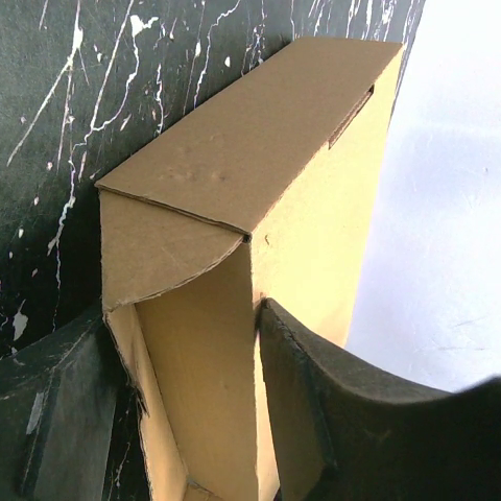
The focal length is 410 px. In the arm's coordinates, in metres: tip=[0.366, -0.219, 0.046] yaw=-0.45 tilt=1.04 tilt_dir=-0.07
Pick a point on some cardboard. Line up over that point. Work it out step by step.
Cardboard: pixel (240, 208)
Going straight down, the gripper lands at: (190, 305)
Gap right in the picture ≈ 0.002 m
Gap up in the picture ≈ 0.042 m
Picture right, in the arm's axes = (cos(yaw), sin(yaw)) = (cos(-0.45), sin(-0.45)) = (0.900, -0.435)
Picture up, in the arm's axes = (-sin(yaw), cos(yaw)) = (0.435, 0.900)
Move = gap right * picture right + gap up * picture up = 0.002 * (0.900, -0.435) + 0.042 * (0.435, 0.900) = (0.020, 0.037) m
Target = tip + move = (0.366, -0.219) + (0.020, 0.037) = (0.386, -0.182) m
Distance to move = sqrt(0.020^2 + 0.037^2) = 0.042 m
Lined up to begin with (within 0.02 m)? 0.042 >= 0.02, so no
